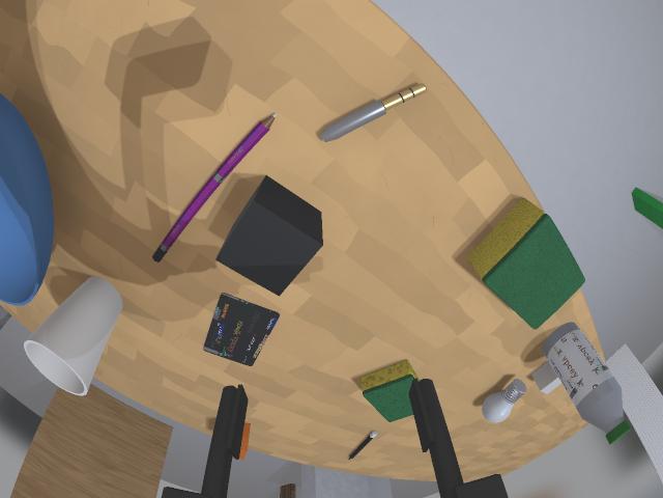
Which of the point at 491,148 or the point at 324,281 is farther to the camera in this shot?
the point at 324,281

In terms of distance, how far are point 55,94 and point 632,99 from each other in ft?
5.662

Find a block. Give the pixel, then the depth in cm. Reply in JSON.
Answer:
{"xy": [272, 237], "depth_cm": 16.3}

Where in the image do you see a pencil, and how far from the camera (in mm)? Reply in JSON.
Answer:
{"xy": [213, 185], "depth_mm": 183}

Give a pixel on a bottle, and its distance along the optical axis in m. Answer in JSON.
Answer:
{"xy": [586, 380], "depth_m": 0.230}

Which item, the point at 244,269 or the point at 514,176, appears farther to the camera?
the point at 514,176

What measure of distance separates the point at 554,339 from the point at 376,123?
33.8cm

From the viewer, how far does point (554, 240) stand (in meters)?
0.185

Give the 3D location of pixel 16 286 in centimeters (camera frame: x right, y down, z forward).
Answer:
(-30.0, 3.6, 17.1)

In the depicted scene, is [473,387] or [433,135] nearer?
[433,135]

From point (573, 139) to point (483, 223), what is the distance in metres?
1.099

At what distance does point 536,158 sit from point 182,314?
115.3 centimetres

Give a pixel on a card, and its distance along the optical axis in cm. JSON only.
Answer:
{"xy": [239, 329], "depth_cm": 25.9}

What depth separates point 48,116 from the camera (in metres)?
0.146

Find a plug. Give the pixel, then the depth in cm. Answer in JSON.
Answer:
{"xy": [369, 113], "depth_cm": 16.4}

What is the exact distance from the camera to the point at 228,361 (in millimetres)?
285

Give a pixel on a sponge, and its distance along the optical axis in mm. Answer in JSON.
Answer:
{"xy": [527, 264], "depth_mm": 195}

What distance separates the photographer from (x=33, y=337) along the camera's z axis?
5.46 inches

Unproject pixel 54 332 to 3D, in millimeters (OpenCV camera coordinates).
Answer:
(-208, 63, 152)

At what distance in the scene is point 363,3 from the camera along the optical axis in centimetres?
13.6

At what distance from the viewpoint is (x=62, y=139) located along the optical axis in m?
0.158

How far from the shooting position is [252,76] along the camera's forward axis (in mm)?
157

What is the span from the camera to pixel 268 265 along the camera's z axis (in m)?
0.172
